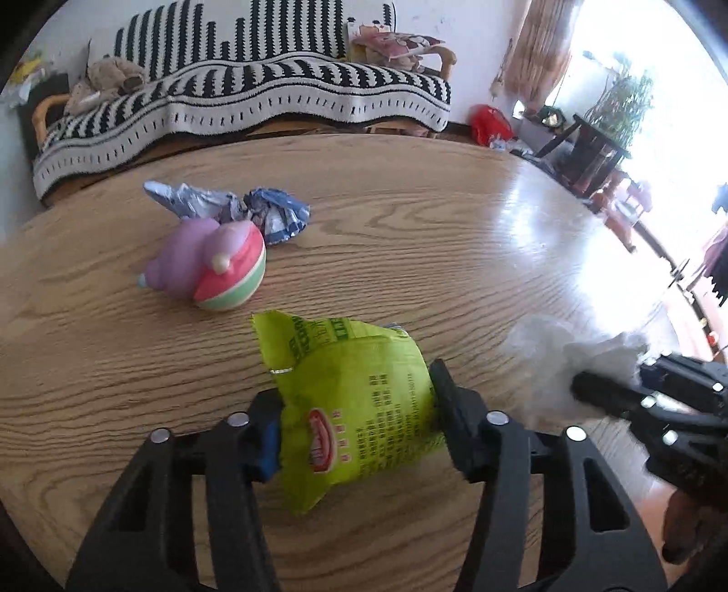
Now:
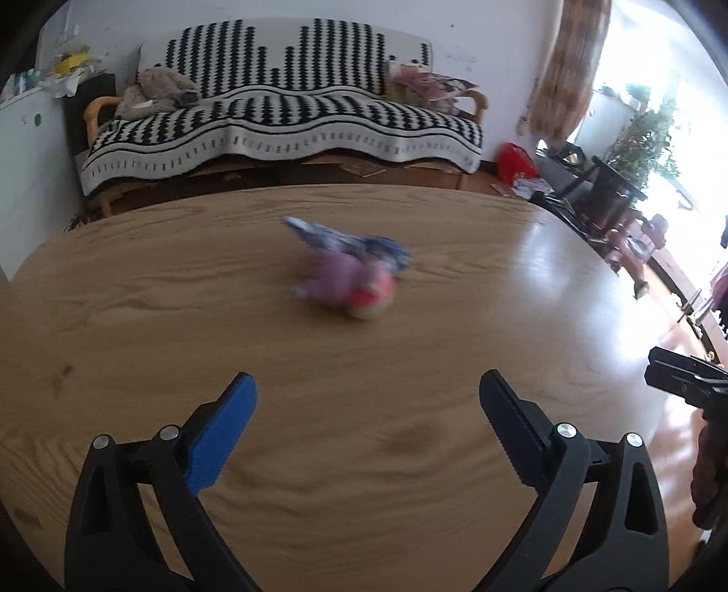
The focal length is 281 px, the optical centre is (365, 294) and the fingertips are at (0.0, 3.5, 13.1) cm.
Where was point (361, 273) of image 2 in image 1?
[209, 244]
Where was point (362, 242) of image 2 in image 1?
[238, 199]
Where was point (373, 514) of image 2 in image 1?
out of view
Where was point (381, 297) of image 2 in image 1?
[229, 277]
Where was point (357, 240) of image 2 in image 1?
[235, 198]
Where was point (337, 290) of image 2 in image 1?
[174, 274]
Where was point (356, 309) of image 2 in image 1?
[202, 298]
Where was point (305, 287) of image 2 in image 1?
[147, 272]
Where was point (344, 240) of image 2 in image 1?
[213, 201]
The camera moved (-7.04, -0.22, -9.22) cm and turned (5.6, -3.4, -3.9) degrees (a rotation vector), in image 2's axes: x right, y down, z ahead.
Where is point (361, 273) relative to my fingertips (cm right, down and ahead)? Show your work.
Match in image 1: (209, 244)
Lens distortion: too large to triangulate
Depth by eye ≈ 23.2 cm
Right of the camera = (x - centre x) × depth / focal length = (361 - 365) × 23.2 / 281 = -0.3 cm
Down from the camera = (y - centre y) × depth / focal length = (273 - 294) × 23.2 / 281 = -1.7 cm
From the fingertips = (right, down, depth) - fingertips = (-0.3, -1.7, 23.2) - (0.0, 3.5, 13.1) = (-0.3, -5.2, 10.1) cm
Between the fingers? no
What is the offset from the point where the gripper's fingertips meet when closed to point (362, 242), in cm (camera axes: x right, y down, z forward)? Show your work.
Match in image 1: (238, 199)
Lens distortion: too large to triangulate
Depth by eye ≈ 27.6 cm
Right of the camera = (x - centre x) × depth / focal length = (362 - 365) × 27.6 / 281 = -0.3 cm
Down from the camera = (y - centre y) × depth / focal length = (242 - 294) × 27.6 / 281 = -5.1 cm
From the fingertips = (right, down, depth) - fingertips = (-0.3, -5.1, 27.6) - (0.0, 3.5, 13.1) = (-0.3, -8.6, 14.5) cm
Between the fingers? no
